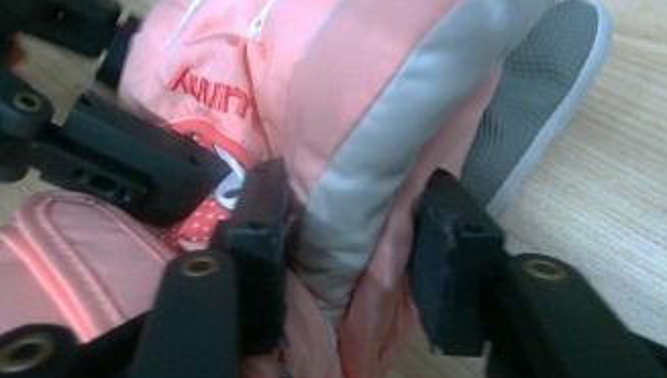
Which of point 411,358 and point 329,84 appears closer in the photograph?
point 329,84

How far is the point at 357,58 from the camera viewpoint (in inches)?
2.84

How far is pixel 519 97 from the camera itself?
12.8cm

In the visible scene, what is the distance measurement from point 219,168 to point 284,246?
0.03 metres

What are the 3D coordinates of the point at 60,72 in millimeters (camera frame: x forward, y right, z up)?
(176, -115, 49)

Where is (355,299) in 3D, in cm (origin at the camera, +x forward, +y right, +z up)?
(9.0, 0.4, -2.2)

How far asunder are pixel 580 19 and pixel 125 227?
13.1 cm

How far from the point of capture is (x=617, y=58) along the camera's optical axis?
155mm

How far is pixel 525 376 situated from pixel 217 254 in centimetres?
4.8

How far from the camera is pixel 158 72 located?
99mm

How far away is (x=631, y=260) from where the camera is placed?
0.444 ft

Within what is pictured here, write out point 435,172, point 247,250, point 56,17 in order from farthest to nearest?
point 56,17, point 435,172, point 247,250

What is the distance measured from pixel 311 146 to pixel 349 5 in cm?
2.5

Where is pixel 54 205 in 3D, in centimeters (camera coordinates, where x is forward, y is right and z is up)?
(8.4, -5.5, -0.3)

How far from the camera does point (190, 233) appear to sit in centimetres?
9.3

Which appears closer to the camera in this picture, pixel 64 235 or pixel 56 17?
pixel 64 235

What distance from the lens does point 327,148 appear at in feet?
0.26

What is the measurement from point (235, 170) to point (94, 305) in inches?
1.51

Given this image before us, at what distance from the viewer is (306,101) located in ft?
0.26

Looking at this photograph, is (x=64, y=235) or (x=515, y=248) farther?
(x=515, y=248)

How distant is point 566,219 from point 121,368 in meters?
0.13

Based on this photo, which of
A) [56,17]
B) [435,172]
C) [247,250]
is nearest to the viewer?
[247,250]

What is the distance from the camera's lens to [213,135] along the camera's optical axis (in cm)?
9.7
